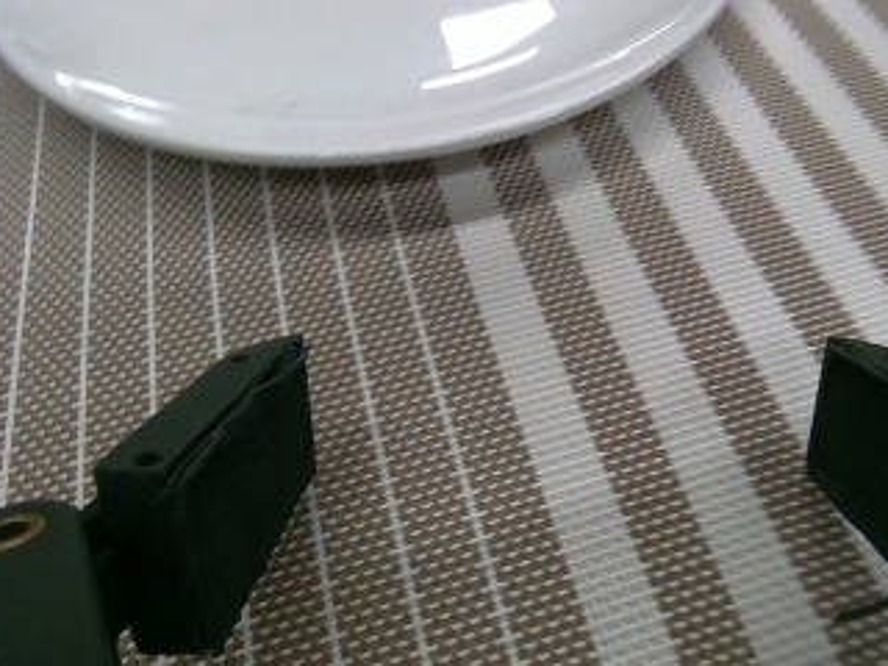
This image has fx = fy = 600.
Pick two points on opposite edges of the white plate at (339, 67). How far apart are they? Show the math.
Actual size ≈ 12.6 cm
Edges: (29, 83), (634, 83)
Apparent size = 634 - 29 = 605 px
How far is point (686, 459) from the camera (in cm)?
10.4
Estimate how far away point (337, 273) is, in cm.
12.4
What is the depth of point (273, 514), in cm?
7.9
